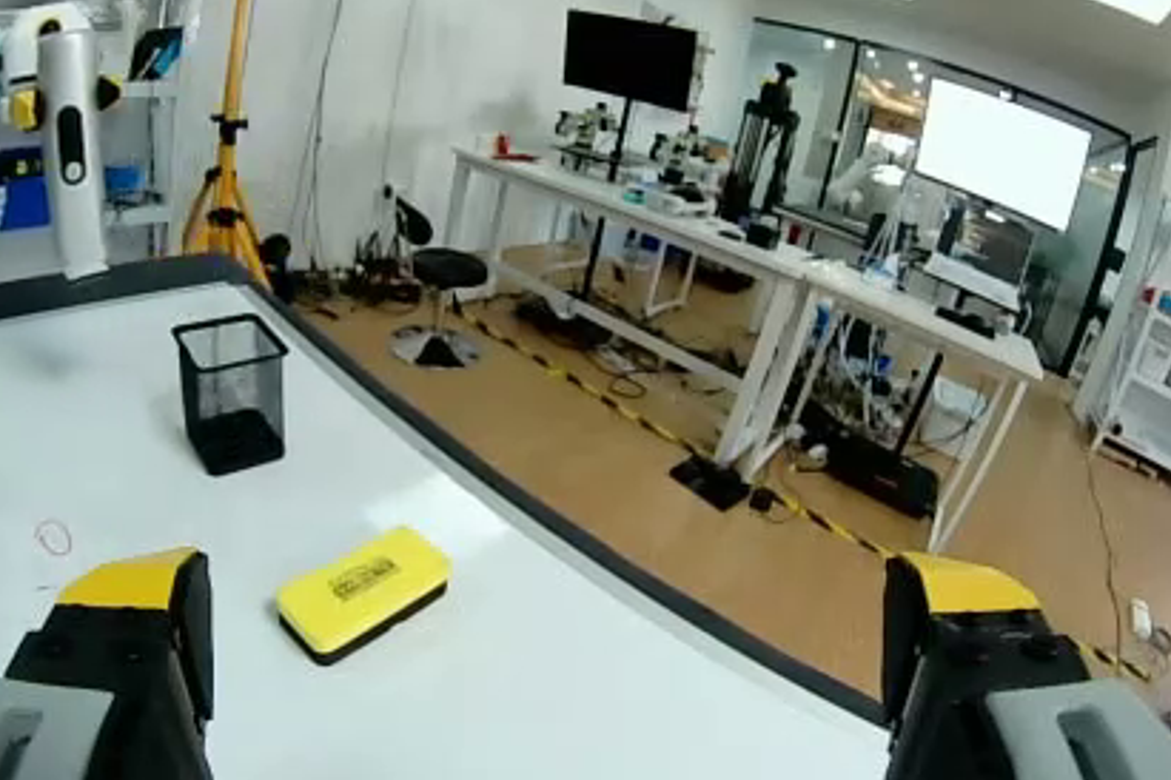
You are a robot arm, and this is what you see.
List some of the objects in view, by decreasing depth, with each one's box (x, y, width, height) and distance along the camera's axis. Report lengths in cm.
1. black monitor: [564, 9, 134, 102]; 241.3 cm
2. black stool: [390, 199, 97, 168]; 212.9 cm
3. white desk: [917, 253, 103, 60]; 152.4 cm
4. white projection screen: [915, 77, 176, 154]; 145.8 cm
5. white desk: [744, 262, 299, 287]; 127.3 cm
6. black mesh pen holder: [171, 316, 117, 159]; 38.3 cm
7. yellow whiteboard eraser: [276, 527, 174, 136]; 29.6 cm

